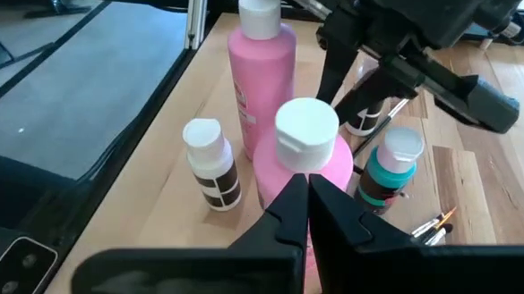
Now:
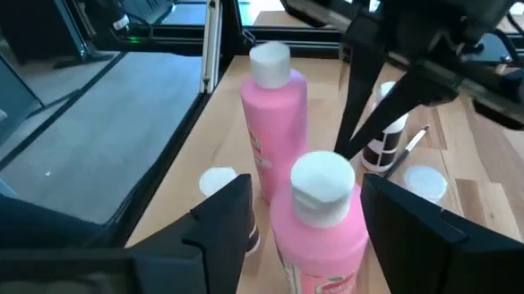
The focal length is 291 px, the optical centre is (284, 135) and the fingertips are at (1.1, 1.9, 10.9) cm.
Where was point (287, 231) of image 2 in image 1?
[269, 175]
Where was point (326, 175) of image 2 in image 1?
[311, 120]
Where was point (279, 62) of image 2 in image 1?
[269, 12]
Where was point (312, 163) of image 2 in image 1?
[297, 108]
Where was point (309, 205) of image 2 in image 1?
[293, 148]
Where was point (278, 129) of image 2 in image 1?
[264, 82]
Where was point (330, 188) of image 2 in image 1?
[314, 132]
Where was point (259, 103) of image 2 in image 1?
[246, 54]
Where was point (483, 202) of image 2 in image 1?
[455, 168]
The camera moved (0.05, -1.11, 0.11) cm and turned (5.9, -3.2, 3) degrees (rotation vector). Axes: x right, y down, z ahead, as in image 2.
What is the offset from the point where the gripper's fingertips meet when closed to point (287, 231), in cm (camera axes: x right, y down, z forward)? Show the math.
In image 1: (269, 175)
Lens distortion: small
With the camera's turn undone = (269, 175) rotated by (-5.9, 3.2, -3) degrees = (288, 206)
Disparity in y = 206 - 231 = -25 px
Pixels from centre = 206 - 135 = 71 px
Depth = (focal length × move down - pixels from centre × move ahead) / disparity = (291 × (-1.11) - 71 × 0.11) / (-25) = (-323.01 - 7.81) / (-25) = -330.82 / (-25) = 13.2 cm
Right of the camera = (x - centre x) × depth / focal length = (287 - 284) × 13.2 / 291 = 0.1 cm
Down from the camera = (y - centre y) × depth / focal length = (231 - 135) × 13.2 / 291 = 4.4 cm
Offset = (right, down, depth) - fingertips = (0.1, 4.4, 13.2) - (1.1, 1.9, 10.9) = (-1.0, 2.5, 2.3) cm
Between the fingers? no
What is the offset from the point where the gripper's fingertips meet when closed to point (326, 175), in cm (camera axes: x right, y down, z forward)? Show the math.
In image 1: (311, 120)
Lens distortion: small
With the camera's turn undone = (311, 120) rotated by (-5.9, 3.2, -3) degrees = (327, 148)
Disparity in y = 148 - 175 = -27 px
Pixels from centre = 148 - 135 = 13 px
Depth = (focal length × move down - pixels from centre × move ahead) / disparity = (291 × (-1.11) - 13 × 0.11) / (-27) = (-323.01 - 1.43) / (-27) = -324.44 / (-27) = 12.0 cm
Right of the camera = (x - centre x) × depth / focal length = (326 - 284) × 12.0 / 291 = 1.7 cm
Down from the camera = (y - centre y) × depth / focal length = (175 - 135) × 12.0 / 291 = 1.6 cm
Offset = (right, down, depth) - fingertips = (1.7, 1.6, 12.0) - (1.1, 1.9, 10.9) = (0.6, -0.3, 1.1) cm
Between the fingers? maybe
